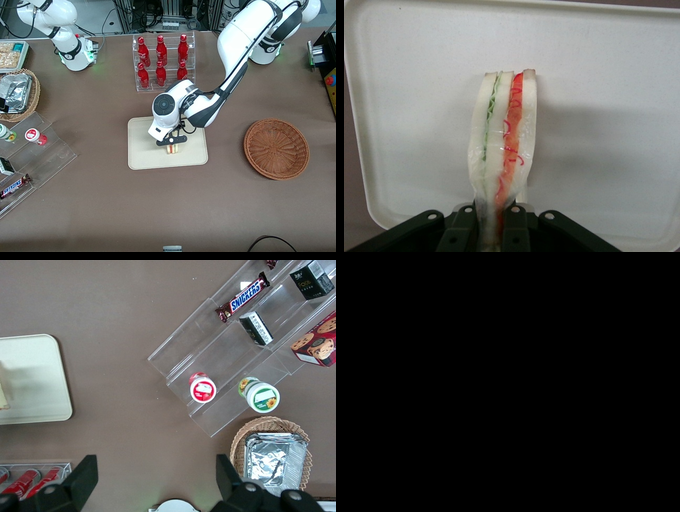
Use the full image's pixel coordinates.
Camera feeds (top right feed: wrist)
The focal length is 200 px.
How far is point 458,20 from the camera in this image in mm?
194

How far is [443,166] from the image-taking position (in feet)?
0.781

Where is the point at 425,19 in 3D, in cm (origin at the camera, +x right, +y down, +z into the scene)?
(-8.4, -10.6, 19.5)

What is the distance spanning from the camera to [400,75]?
0.211m

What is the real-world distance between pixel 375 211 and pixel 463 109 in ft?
0.575

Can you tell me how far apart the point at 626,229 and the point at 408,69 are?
12.26 inches

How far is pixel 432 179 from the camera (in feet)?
0.800

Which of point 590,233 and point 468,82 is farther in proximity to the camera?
point 468,82

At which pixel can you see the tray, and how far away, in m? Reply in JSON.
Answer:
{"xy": [617, 63], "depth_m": 0.196}

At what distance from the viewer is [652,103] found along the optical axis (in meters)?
0.205

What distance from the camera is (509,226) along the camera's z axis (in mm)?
99

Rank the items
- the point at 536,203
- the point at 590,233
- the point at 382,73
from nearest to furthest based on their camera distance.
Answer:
the point at 590,233
the point at 382,73
the point at 536,203

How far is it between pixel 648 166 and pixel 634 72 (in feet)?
0.342

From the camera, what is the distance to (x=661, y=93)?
202 mm

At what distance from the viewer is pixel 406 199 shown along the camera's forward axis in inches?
9.99

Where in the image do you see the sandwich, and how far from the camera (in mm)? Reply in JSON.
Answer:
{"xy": [504, 141], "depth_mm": 143}

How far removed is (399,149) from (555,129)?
18.0cm

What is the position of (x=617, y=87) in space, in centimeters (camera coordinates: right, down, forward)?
(10.4, -4.2, 20.2)

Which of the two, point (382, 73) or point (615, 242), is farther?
point (615, 242)
